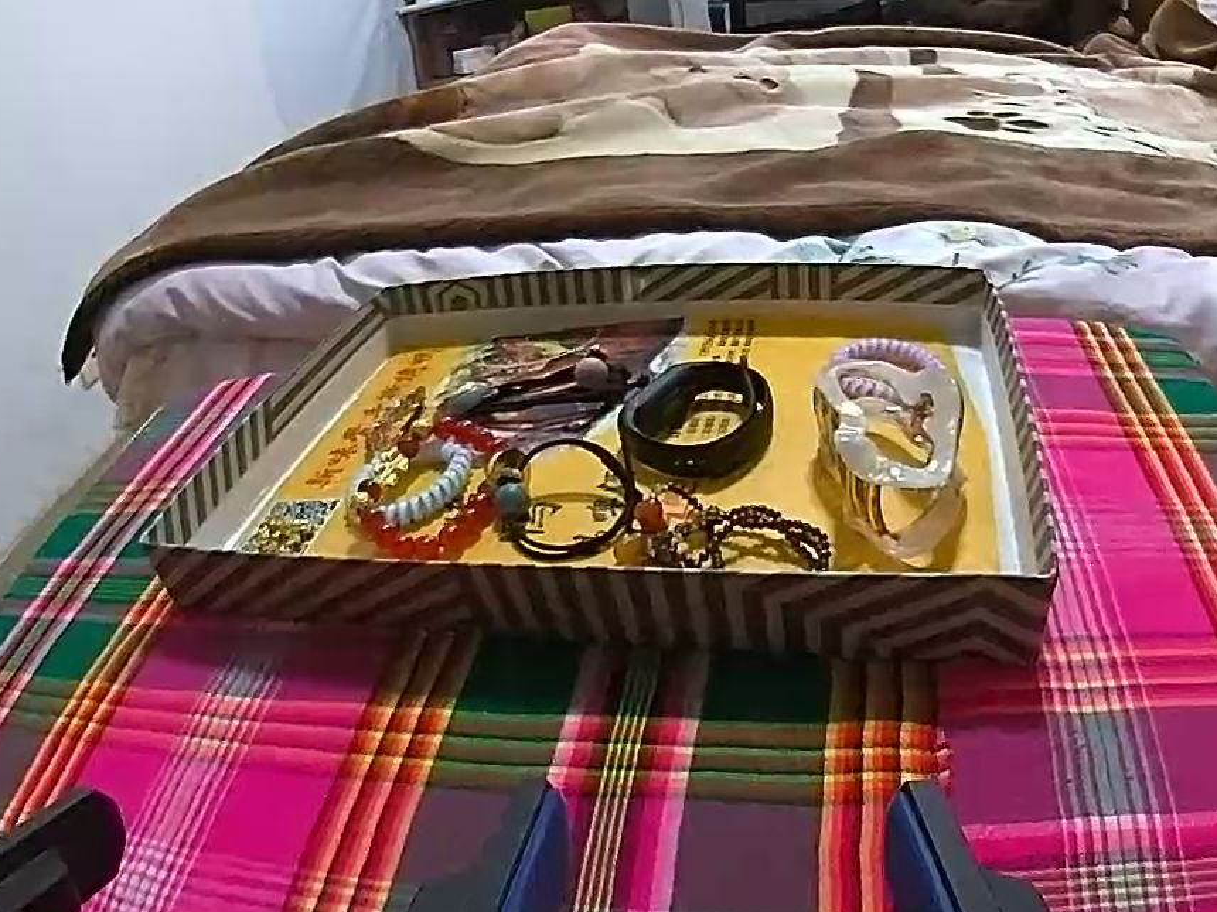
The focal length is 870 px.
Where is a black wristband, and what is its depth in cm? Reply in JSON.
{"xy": [667, 400], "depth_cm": 34.8}
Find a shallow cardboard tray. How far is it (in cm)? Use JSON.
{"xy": [769, 611], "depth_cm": 24.8}
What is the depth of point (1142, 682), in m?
0.241
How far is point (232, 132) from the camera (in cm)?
153.7
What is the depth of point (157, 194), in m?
1.361
